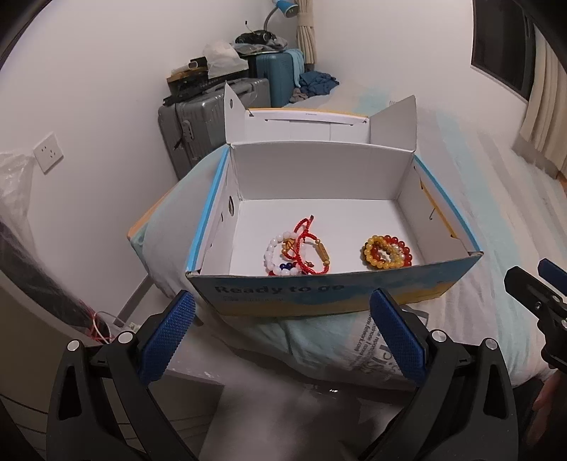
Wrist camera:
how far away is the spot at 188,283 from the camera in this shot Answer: 0.338 m
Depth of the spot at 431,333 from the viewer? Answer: 0.064 m
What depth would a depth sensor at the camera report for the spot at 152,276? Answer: 0.396 m
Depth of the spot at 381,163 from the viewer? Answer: 0.350 m
